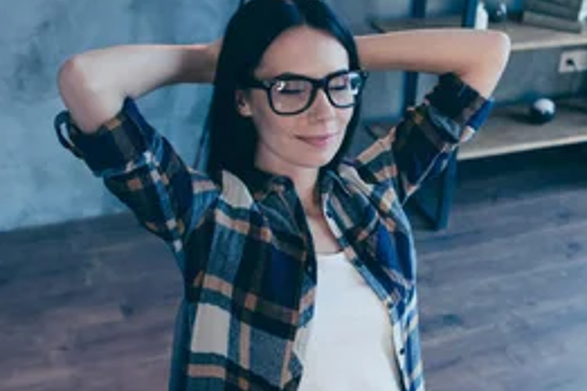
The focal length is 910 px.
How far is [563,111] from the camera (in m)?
3.82

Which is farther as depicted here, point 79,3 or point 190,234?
point 79,3

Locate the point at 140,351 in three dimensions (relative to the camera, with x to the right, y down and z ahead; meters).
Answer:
(-0.46, 0.48, 2.79)

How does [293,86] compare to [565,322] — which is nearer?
[293,86]

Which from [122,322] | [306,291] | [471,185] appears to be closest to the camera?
[306,291]

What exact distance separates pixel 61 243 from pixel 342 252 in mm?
2072

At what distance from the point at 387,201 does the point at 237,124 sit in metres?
0.28

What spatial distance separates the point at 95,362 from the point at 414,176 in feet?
4.93

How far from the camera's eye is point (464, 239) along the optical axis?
11.1 feet

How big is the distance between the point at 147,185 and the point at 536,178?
2806 millimetres

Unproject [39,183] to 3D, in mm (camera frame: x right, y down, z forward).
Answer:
(-900, -41, 3311)

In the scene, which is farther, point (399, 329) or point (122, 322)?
point (122, 322)

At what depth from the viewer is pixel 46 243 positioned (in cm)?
329

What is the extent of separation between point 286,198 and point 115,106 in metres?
0.29

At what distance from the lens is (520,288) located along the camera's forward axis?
3115 mm

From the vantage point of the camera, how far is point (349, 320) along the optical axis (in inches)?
54.9

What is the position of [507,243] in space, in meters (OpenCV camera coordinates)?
(0.81, 0.18, 3.37)

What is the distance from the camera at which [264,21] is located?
1368mm

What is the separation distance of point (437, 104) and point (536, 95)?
2.45 m

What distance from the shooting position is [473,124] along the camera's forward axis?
1.61 meters

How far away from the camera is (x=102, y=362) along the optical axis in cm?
274

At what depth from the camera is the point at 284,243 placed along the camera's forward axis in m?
1.39

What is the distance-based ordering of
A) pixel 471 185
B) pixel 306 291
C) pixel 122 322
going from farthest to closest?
pixel 471 185 > pixel 122 322 > pixel 306 291
